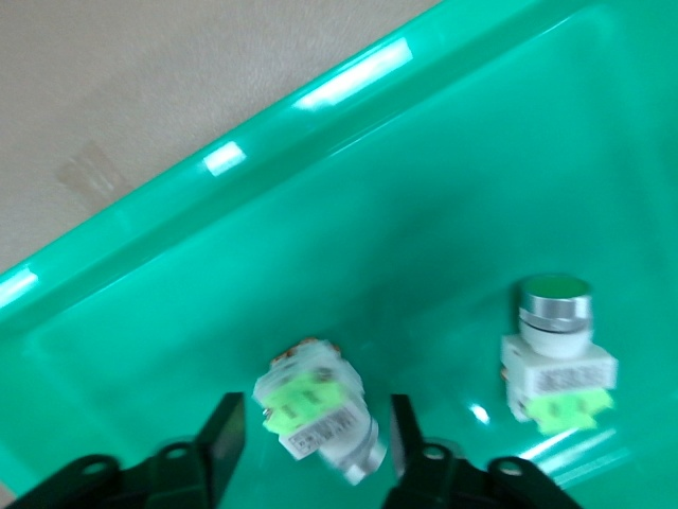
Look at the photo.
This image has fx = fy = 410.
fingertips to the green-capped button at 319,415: 0.6 centimetres
